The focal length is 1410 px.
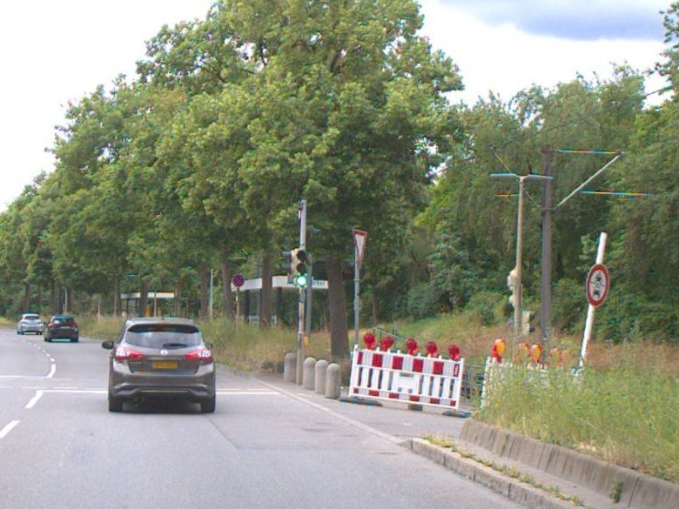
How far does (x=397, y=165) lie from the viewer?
35.3 meters

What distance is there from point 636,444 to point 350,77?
26546mm

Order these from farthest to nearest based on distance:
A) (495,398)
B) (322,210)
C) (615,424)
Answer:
(322,210)
(495,398)
(615,424)

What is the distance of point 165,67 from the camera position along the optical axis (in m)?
45.9

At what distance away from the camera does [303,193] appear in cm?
3442

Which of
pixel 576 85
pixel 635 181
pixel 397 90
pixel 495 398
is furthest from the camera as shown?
pixel 576 85

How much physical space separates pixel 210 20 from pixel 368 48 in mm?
11343

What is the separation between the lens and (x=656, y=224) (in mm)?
51233

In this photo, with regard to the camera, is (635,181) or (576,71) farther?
(576,71)

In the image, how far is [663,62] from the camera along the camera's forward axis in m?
59.5

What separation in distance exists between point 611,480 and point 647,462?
0.32 meters

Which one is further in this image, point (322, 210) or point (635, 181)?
point (635, 181)

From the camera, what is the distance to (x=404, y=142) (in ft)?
122

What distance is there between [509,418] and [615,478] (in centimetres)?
402

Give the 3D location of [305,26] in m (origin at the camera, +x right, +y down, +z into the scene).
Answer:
(-0.94, -5.81, 37.93)

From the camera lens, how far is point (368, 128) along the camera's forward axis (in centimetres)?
3564

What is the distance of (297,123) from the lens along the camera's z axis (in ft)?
115

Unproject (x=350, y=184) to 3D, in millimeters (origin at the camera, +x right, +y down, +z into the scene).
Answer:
(242, -1653, 34921)

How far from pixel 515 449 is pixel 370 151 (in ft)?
71.0

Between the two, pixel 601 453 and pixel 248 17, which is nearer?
pixel 601 453

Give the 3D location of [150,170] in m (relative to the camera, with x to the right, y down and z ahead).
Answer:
(-5.75, -2.42, 42.52)

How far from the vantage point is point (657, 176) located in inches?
1987

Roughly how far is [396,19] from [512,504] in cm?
2656
